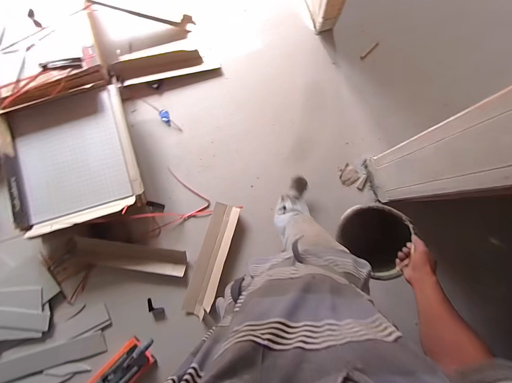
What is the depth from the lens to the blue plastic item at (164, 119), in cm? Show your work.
Edge pixels: (164, 109), (168, 126)
True size parallel to the image plane: about 9.7 cm
Size in pixels = sqrt((168 - 164)^2 + (126 - 109)^2) = 17 px
Focal length: about 260 px
Depth = focal length * true size / size in pixels = 260 * 9.7 / 17 = 148.4 cm
